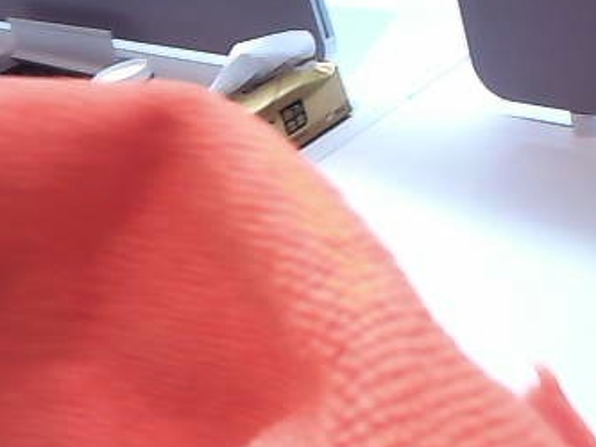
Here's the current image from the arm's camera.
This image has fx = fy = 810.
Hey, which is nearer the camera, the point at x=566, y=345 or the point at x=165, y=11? the point at x=566, y=345
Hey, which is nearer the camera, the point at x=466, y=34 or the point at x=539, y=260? the point at x=539, y=260
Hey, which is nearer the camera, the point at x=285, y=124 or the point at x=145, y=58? the point at x=285, y=124
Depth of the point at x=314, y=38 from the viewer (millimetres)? about 805 millimeters
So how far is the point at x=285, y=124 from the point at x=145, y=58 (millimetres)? about 431 millimeters
